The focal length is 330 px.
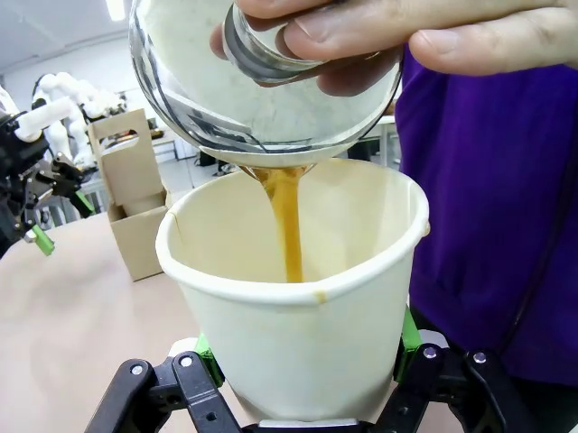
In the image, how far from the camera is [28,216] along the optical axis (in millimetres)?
306

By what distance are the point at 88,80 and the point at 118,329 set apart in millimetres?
6249

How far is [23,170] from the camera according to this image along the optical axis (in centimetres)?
30.4

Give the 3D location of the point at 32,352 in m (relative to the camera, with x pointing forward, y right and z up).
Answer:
(0.286, -0.309, -0.156)

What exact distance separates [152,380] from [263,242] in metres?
0.072

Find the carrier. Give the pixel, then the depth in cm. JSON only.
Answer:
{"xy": [136, 244], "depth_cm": 41.2}

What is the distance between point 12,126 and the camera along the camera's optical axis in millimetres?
260

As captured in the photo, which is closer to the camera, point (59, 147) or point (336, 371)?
point (336, 371)

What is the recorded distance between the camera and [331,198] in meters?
0.132

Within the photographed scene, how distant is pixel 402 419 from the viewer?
0.070m

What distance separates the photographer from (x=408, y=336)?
4.27 inches

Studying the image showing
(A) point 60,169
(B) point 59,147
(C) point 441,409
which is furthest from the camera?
(B) point 59,147

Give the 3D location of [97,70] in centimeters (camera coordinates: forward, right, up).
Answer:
(479.0, -348.4, 276.0)

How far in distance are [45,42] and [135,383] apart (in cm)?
602.1

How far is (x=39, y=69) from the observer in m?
4.302

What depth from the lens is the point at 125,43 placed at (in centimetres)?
481.9

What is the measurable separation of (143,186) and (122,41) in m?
6.061

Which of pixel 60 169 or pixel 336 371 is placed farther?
pixel 60 169
